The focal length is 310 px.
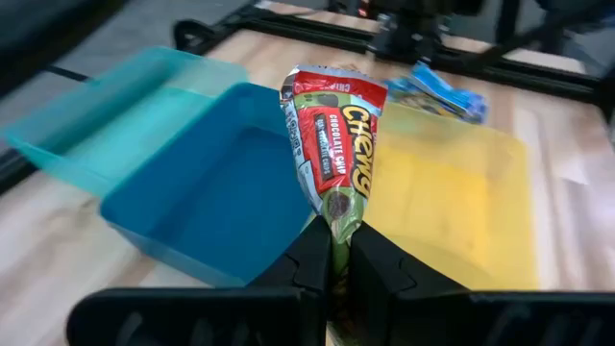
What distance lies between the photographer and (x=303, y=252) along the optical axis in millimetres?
76

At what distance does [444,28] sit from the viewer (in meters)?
0.612

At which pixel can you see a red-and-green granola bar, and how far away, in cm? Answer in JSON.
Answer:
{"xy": [336, 135], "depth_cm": 10.1}

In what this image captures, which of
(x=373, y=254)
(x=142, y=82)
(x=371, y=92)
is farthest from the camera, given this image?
(x=142, y=82)

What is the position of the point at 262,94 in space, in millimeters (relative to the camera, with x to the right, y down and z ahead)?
(-65, -113, 431)

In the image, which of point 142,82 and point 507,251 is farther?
point 142,82

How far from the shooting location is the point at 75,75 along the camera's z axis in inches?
82.39

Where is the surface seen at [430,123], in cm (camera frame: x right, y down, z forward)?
(17.1, -7.5, 44.3)

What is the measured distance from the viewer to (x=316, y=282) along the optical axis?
6.2 centimetres

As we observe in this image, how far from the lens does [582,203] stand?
39.2 centimetres

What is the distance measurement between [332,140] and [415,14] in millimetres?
590

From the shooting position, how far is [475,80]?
0.592 m

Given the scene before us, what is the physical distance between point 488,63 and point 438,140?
0.257 m

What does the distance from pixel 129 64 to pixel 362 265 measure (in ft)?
1.728

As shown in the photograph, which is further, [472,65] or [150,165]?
[472,65]

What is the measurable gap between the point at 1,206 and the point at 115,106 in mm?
191

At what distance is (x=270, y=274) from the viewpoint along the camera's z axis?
0.065 metres

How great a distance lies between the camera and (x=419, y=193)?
38.8cm
